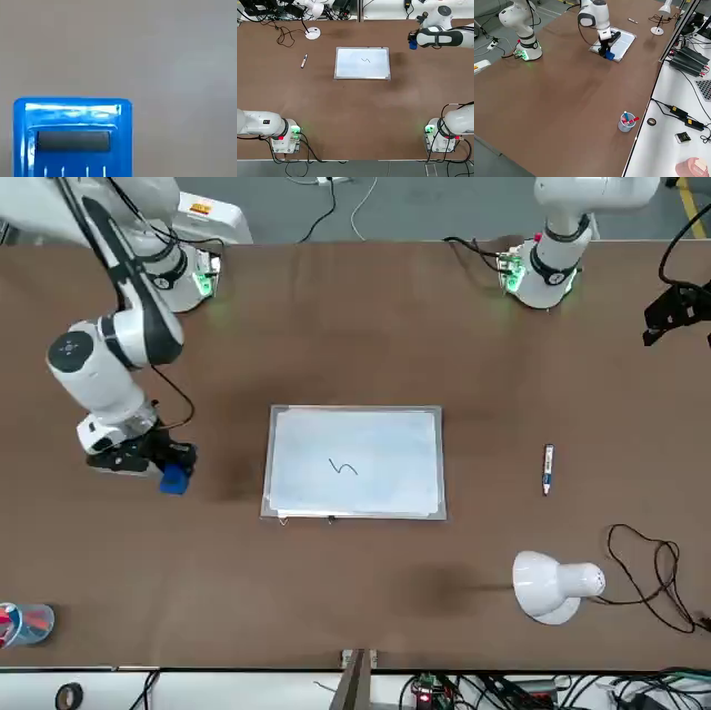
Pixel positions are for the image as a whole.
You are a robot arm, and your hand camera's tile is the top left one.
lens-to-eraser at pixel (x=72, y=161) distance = 0.131 meters.
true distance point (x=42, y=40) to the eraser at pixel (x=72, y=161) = 0.227 meters.
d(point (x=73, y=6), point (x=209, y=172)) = 0.214 meters.
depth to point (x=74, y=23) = 0.334 meters.
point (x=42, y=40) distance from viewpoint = 0.335 meters.
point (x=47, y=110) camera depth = 0.132 meters.
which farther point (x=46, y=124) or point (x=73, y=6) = Point (x=73, y=6).
